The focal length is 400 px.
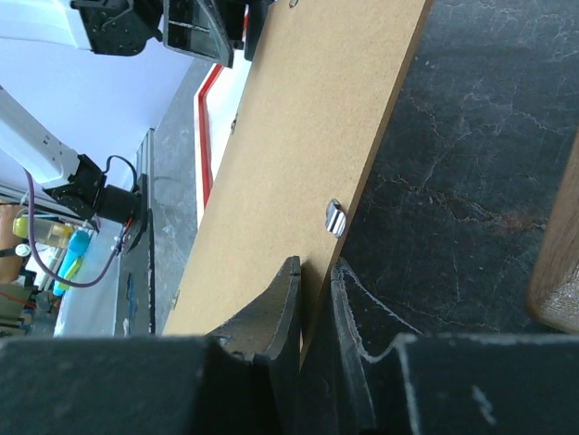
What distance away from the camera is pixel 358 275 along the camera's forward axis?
0.25m

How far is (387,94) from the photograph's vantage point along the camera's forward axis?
0.12m

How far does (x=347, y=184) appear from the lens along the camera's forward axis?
0.14m

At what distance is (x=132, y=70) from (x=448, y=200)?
0.89 m

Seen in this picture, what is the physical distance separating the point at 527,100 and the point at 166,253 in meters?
0.49

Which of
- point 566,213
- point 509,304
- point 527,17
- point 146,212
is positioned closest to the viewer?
point 566,213

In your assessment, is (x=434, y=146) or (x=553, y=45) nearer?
(x=553, y=45)

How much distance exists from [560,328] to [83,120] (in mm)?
1044

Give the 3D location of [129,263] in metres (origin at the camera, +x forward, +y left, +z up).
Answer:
(0.702, 0.271, -0.079)

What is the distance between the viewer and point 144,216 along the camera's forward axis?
731mm

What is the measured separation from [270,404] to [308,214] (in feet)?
0.34

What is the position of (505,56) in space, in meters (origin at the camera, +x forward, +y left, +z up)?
(0.209, -0.118, 0.088)

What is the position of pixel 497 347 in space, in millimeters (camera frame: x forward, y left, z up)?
(32, -17, -11)

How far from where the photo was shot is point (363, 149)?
5.17 inches

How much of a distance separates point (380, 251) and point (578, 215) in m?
0.12

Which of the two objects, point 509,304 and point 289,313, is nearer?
point 289,313

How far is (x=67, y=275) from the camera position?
1.14 m

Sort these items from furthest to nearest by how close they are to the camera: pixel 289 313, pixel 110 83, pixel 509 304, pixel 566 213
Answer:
pixel 110 83
pixel 509 304
pixel 566 213
pixel 289 313

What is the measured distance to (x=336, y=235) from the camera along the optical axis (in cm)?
13.2

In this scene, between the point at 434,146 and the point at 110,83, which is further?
the point at 110,83

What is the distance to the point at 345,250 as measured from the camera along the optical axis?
265 millimetres

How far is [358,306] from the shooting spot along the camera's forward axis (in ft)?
0.31

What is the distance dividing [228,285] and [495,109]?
174mm
